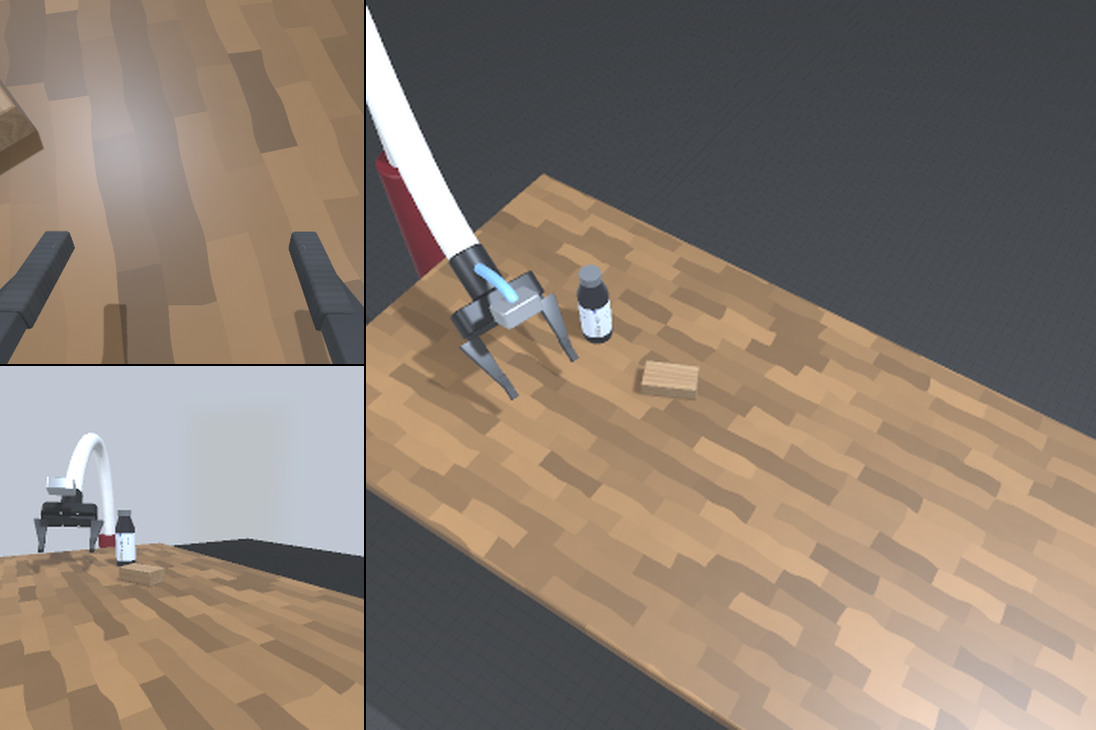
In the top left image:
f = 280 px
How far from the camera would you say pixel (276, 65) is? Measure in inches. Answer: roughly 8.3 in
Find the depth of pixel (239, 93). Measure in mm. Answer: roughly 202 mm
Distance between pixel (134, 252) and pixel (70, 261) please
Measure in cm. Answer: roughly 3.5 cm
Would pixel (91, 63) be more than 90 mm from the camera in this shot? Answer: yes
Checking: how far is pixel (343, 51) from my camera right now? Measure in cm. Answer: roughly 21.5 cm
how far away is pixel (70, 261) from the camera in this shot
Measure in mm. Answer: roughly 163 mm
